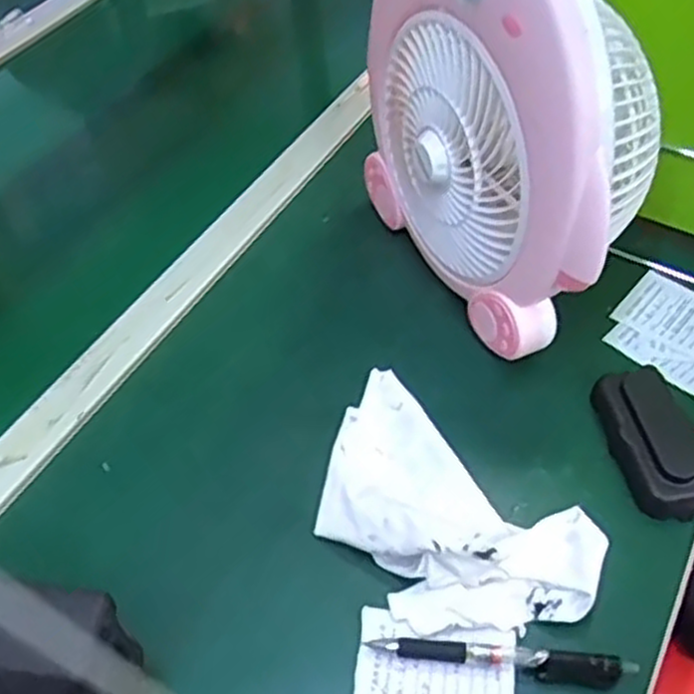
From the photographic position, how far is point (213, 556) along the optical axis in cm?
49.8

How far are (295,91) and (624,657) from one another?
1.299m

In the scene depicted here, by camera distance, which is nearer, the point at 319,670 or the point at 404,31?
the point at 319,670

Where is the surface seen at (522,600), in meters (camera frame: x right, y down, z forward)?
(0.101, 0.147, 0.455)

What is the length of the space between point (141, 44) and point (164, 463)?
981 mm

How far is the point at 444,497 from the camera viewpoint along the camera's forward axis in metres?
0.491

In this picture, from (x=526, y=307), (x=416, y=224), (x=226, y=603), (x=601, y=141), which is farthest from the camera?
(x=416, y=224)

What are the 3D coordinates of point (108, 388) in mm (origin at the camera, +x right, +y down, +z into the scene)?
(-175, 31, 582)

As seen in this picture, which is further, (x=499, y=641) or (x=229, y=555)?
(x=229, y=555)

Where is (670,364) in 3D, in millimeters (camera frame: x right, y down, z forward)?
(229, 13, 556)

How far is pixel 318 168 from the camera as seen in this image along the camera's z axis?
0.743 m

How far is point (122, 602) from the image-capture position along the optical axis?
1.561 feet

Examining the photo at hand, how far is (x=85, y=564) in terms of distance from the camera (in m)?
0.492

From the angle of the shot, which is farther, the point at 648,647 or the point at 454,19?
the point at 454,19

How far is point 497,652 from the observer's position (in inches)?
17.10

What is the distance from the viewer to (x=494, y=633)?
0.444 metres

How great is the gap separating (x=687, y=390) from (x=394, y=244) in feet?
0.835

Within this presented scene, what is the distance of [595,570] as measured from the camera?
0.461 meters

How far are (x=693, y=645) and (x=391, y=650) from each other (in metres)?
0.353

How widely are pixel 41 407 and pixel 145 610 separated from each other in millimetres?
180

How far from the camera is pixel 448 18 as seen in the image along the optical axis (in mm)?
493

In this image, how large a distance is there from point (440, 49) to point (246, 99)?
3.731 ft

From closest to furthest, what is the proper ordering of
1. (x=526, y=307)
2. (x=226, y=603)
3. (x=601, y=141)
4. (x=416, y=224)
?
(x=601, y=141) < (x=226, y=603) < (x=526, y=307) < (x=416, y=224)
